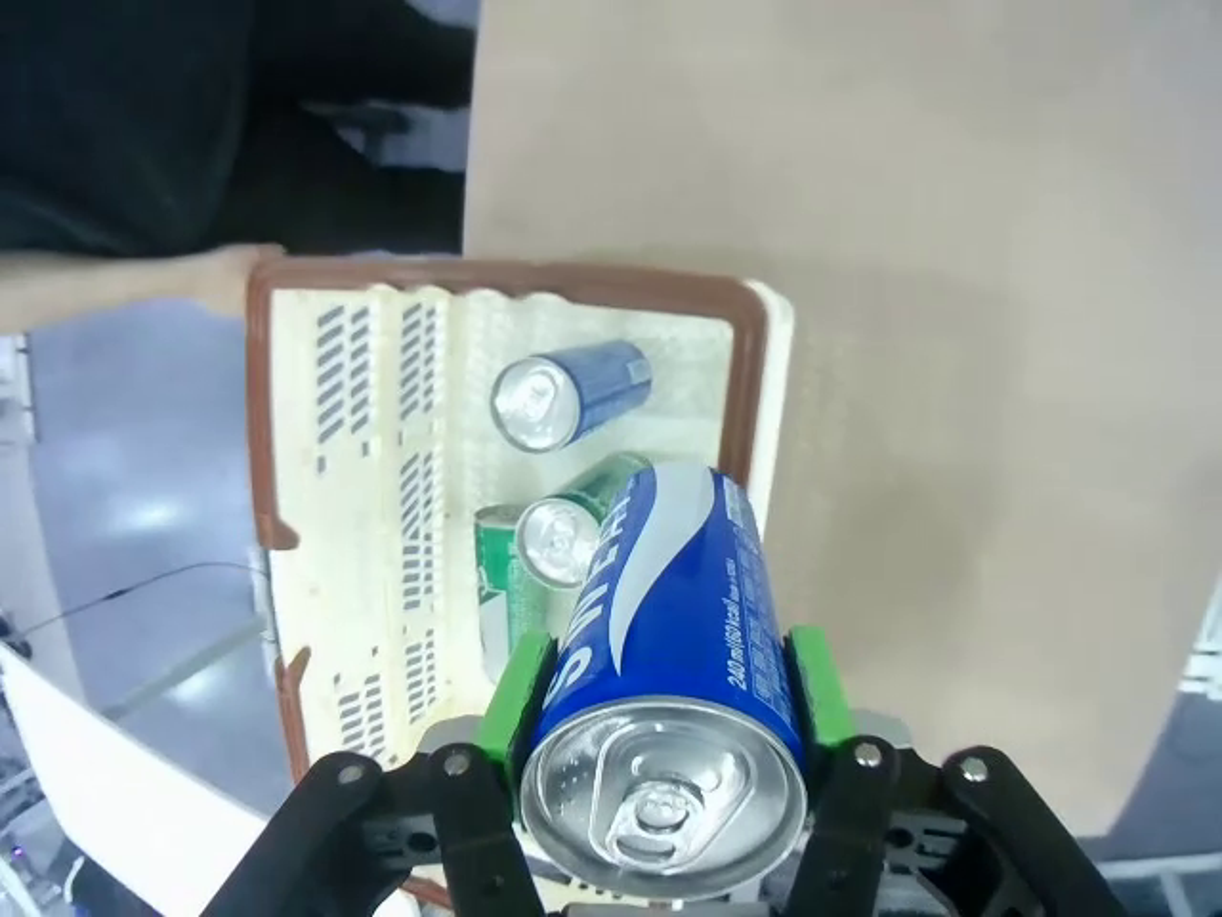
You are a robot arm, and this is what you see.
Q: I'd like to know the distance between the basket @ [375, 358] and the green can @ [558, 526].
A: 16.3 cm
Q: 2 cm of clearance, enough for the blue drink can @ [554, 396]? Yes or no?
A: no
